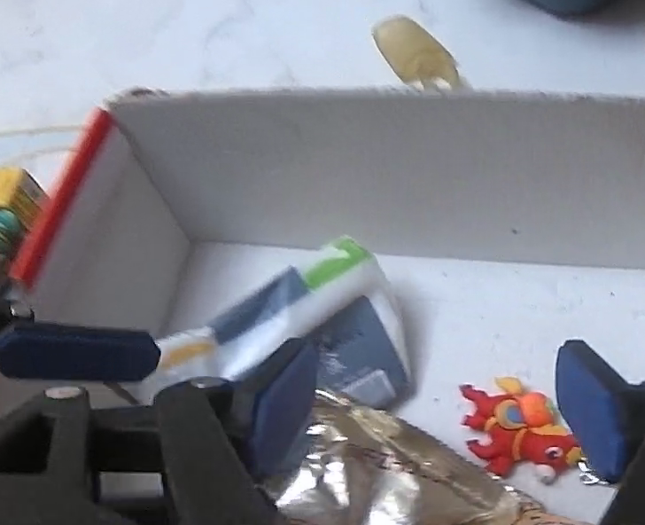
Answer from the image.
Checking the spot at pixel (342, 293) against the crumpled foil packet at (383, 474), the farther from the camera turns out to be the spot at pixel (342, 293).
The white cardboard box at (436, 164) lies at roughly 269 mm from the camera.
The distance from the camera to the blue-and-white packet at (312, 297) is 273 mm.
